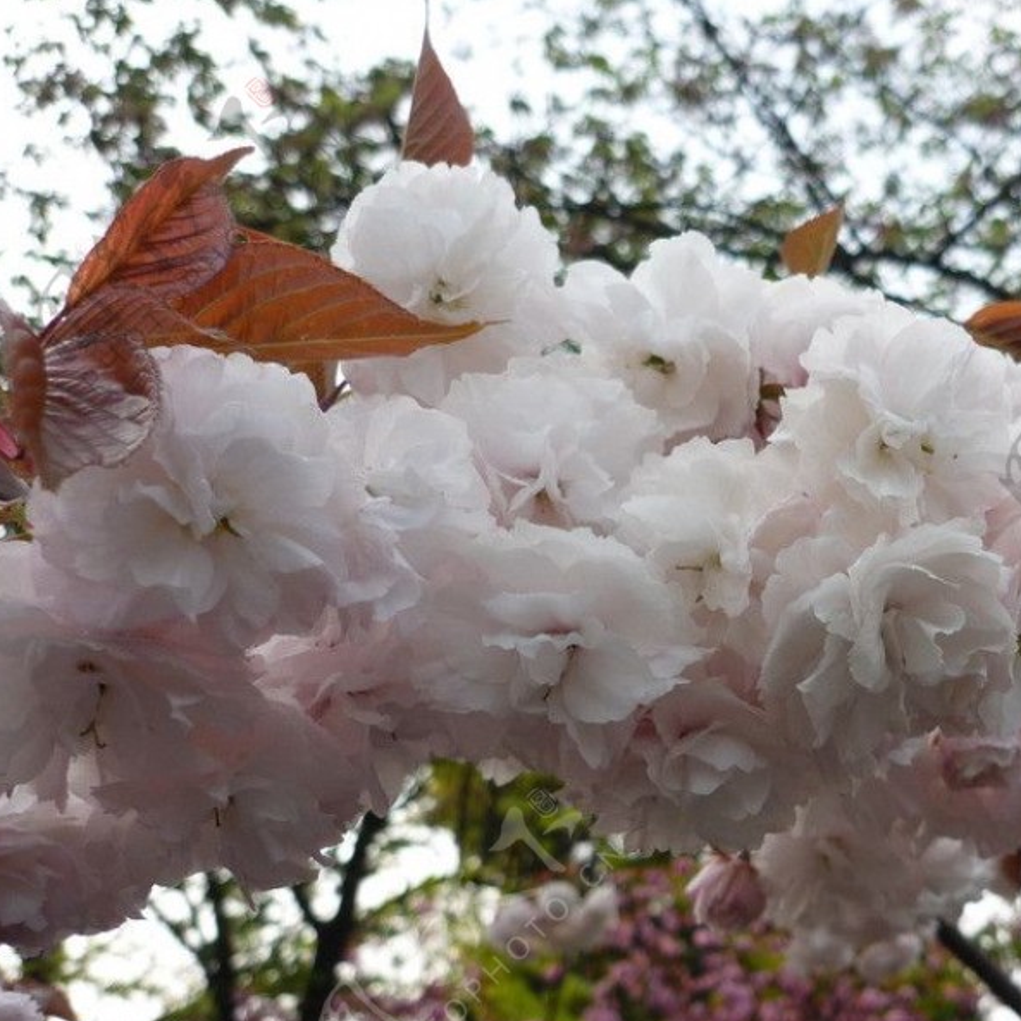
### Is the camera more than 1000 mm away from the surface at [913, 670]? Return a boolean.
false

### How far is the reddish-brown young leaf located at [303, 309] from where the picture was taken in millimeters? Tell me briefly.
About 432 mm from the camera.

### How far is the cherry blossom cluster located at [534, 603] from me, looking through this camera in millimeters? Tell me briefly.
Roughly 416 mm from the viewpoint.

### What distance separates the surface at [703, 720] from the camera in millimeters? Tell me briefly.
Approximately 437 mm.

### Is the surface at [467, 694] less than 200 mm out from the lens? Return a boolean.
false

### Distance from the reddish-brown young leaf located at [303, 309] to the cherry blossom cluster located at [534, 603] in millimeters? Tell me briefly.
Around 71 mm, point to point.

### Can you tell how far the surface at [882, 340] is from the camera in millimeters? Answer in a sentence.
I'd estimate 444 mm.

